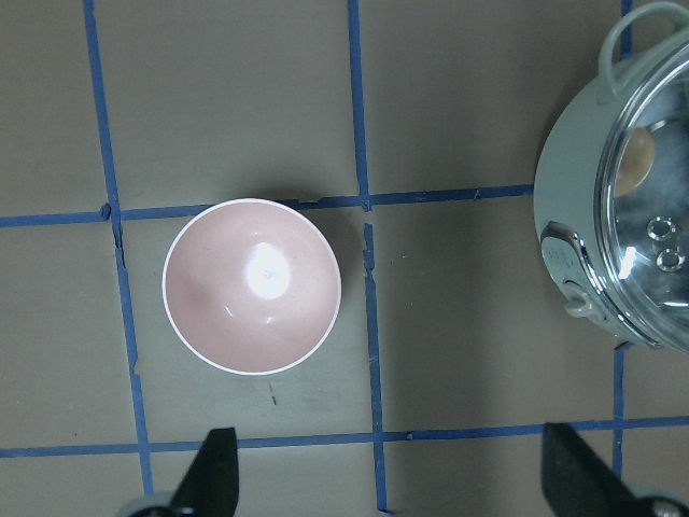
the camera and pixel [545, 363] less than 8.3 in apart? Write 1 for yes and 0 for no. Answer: 0
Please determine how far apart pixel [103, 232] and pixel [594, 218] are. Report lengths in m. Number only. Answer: 0.423
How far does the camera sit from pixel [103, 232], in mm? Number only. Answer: 476
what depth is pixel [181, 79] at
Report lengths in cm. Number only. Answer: 45.5
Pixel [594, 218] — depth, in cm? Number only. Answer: 34.0
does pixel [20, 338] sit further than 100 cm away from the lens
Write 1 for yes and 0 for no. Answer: 0
